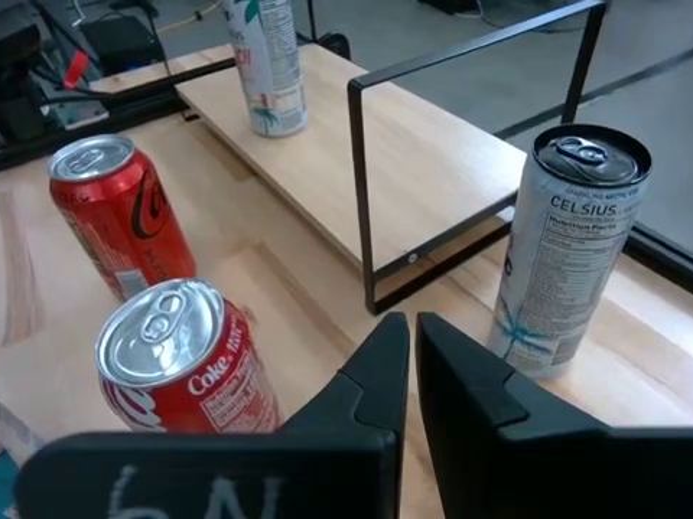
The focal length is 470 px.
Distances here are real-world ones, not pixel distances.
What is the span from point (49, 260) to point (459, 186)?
1.198ft

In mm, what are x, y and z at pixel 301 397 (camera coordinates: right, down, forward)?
(-29, 90, 310)

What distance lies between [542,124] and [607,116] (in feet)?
1.06

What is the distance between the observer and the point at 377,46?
293.0 centimetres

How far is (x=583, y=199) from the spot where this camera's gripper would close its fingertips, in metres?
0.13

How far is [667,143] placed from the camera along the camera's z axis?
6.287 ft

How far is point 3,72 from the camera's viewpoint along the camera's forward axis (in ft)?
1.65

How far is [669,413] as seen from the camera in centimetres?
27.6

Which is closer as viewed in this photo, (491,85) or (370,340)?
(370,340)

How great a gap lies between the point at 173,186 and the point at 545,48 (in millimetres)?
2869

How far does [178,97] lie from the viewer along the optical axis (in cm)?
62.1

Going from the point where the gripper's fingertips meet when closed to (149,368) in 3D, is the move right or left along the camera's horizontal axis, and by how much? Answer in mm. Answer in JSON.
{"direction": "left", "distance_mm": 95}

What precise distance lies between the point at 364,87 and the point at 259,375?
0.488ft

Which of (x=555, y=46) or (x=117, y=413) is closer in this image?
(x=117, y=413)

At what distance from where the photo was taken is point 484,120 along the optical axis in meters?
2.18

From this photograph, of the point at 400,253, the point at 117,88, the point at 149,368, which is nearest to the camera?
the point at 149,368

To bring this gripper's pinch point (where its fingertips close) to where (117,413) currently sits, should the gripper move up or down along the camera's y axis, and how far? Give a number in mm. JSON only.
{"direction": "down", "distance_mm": 45}

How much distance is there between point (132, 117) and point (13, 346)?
1.107 ft

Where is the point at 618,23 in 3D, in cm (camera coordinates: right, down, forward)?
(176.5, -153.1, 290.6)

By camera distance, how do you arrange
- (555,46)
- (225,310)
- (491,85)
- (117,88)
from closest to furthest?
1. (225,310)
2. (117,88)
3. (491,85)
4. (555,46)

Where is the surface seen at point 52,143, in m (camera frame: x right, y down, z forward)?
(-0.342, -0.136, 0.565)

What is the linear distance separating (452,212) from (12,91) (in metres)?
0.49

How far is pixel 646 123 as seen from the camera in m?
2.04

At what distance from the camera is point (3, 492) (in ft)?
0.79

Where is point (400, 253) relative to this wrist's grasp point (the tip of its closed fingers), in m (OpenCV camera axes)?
(0.022, -0.023, 0.226)

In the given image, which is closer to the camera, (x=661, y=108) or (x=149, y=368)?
(x=149, y=368)

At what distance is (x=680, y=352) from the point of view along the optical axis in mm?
305
